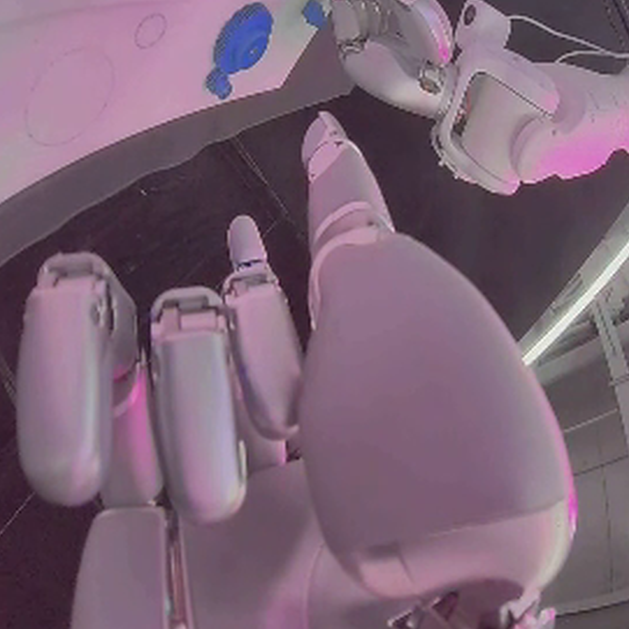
The distance between the camera and the knob at (x=240, y=40) comes out to 21.9 centimeters.
The distance between the camera and the point at (x=530, y=205) comes out to 99.9 centimeters.
The distance between the camera and the point at (x=277, y=221) comes out to 92.0 centimeters.
The distance between the camera and the point at (x=576, y=453) comes out to 198.9 centimeters.
The distance between the camera and the point at (x=254, y=87) comes out to 34.3 centimeters.
The distance between the camera and the point at (x=602, y=367) comes out to 194.0 centimeters.
